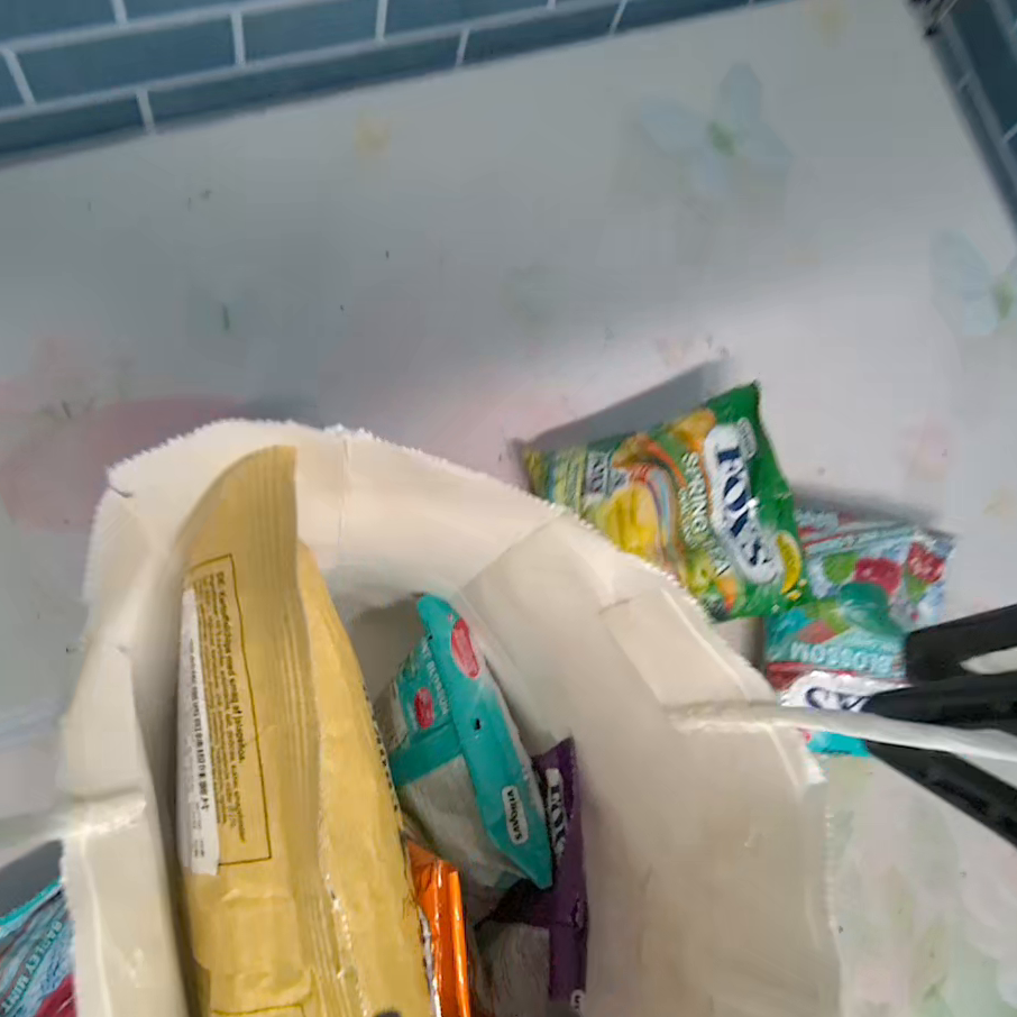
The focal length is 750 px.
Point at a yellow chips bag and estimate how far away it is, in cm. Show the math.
Position in the image: (307, 933)
Edges: (182, 860), (399, 825)
Span in pixels = √((399 - 182)² + (860 - 825)²) = 220 px
Actual span ≈ 5.5 cm
Distance from the camera = focal length × actual span / span in pixels = 750 × 5.5 / 220 = 18.8 cm
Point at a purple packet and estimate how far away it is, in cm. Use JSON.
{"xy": [531, 933], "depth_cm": 32.7}
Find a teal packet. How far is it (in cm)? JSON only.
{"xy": [448, 732], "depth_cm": 35.1}
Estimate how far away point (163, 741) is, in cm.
20.4
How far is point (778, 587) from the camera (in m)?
0.435
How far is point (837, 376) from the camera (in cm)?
53.5
